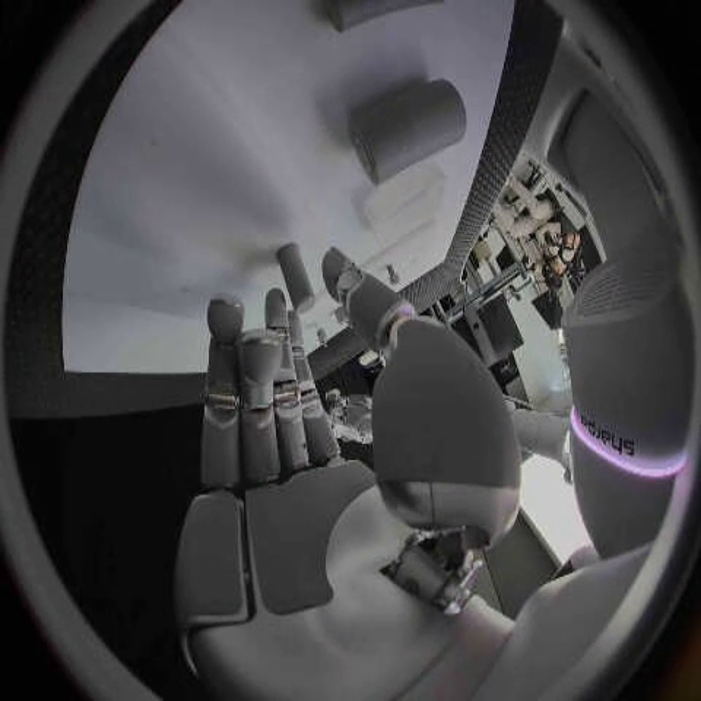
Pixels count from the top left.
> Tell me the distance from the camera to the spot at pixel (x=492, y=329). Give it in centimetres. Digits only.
101
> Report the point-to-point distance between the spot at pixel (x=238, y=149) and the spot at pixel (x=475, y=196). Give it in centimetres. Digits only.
27
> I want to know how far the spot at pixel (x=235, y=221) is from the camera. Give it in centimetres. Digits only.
9
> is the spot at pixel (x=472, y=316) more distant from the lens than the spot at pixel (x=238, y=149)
yes
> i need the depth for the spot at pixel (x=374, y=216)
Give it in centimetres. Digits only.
16
